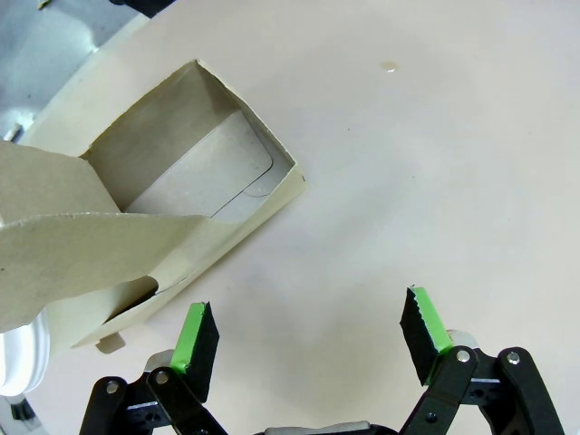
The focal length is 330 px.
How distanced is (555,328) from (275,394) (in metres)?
0.25

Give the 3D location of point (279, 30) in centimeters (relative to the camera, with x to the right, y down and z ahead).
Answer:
(-0.9, -16.9, 25.6)

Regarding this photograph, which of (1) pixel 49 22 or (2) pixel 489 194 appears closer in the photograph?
(2) pixel 489 194

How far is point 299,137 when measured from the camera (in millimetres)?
248

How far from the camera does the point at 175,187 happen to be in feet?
0.86

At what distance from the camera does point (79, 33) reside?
4.727ft

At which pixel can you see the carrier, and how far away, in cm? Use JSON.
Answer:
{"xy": [182, 191], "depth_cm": 26.0}

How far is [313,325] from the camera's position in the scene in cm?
23.8

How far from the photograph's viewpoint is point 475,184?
0.739 feet

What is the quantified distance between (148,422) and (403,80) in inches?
10.74

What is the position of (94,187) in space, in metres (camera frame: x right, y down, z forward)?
(-0.109, -0.020, 0.161)

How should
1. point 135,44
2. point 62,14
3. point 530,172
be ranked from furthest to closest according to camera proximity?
point 62,14 > point 135,44 > point 530,172

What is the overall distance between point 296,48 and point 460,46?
14.5 centimetres

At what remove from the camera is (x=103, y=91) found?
28.0 centimetres

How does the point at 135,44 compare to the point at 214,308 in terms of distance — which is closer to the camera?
the point at 214,308

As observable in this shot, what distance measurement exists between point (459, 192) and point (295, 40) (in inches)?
7.24

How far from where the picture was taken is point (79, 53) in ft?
4.67

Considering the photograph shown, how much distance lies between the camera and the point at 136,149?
20.3 centimetres
